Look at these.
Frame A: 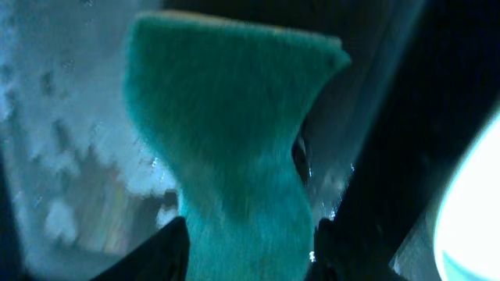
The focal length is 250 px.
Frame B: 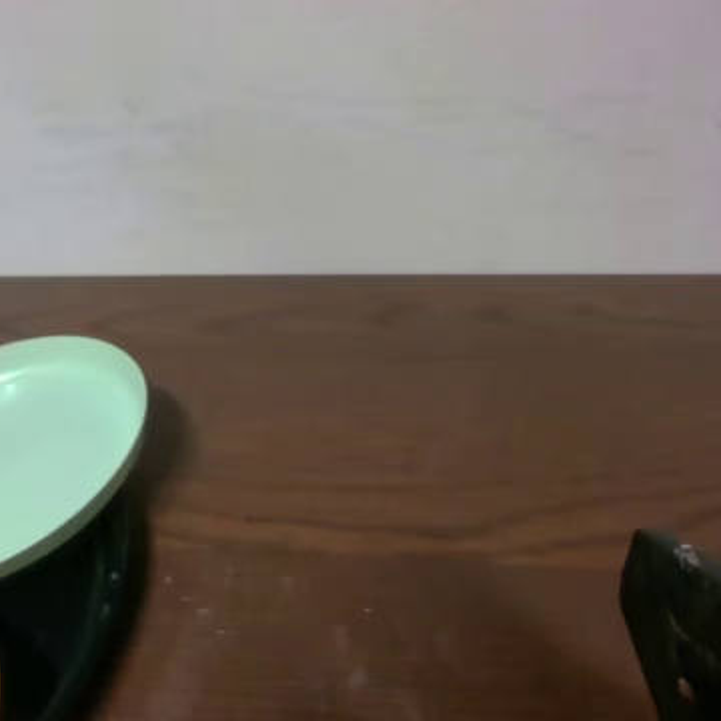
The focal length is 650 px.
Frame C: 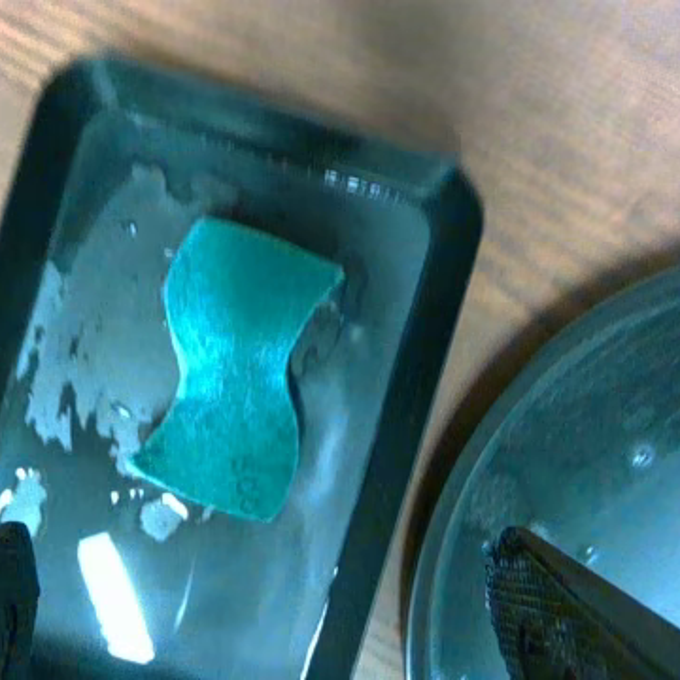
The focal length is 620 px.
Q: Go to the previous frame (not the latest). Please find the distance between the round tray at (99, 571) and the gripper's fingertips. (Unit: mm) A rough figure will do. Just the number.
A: 235
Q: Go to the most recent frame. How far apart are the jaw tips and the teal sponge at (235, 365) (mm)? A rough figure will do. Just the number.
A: 162
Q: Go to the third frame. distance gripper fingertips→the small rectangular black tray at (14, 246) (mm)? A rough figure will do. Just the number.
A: 207
